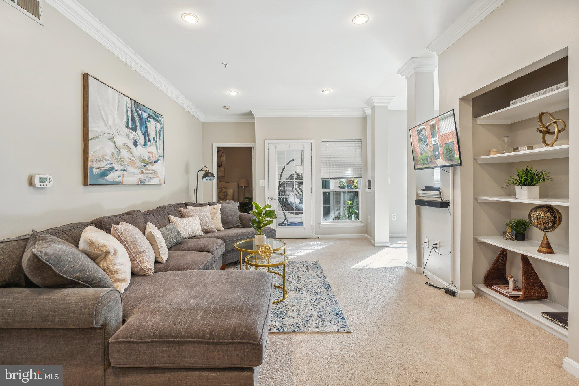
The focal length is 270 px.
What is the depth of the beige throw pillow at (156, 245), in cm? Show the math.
Edges: (148, 222), (165, 261)
Actual size ≈ 37.5 cm
Apparent size = √((165 − 148)² + (261 − 222)²) = 43 px
Distance from the camera = focal length × actual size ÷ apparent size = 270 × 37.5 ÷ 43 = 235.5 cm
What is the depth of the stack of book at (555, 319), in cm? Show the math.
Edges: (541, 314), (568, 315)
Actual size ≈ 19.4 cm
Apparent size = √((568 − 541)² + (315 − 314)²) = 27 px
Distance from the camera = focal length × actual size ÷ apparent size = 270 × 19.4 ÷ 27 = 194.0 cm
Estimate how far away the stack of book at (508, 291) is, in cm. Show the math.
Edges: (492, 288), (522, 291)
Actual size ≈ 26.8 cm
Apparent size = √((522 − 492)² + (291 − 288)²) = 30 px
Distance from the camera = focal length × actual size ÷ apparent size = 270 × 26.8 ÷ 30 = 241.2 cm
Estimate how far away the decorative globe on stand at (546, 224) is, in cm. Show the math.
Edges: (545, 204), (545, 254)
Actual size ≈ 37.3 cm
Apparent size = 254 − 204 = 50 px
Distance from the camera = focal length × actual size ÷ apparent size = 270 × 37.3 ÷ 50 = 201.4 cm
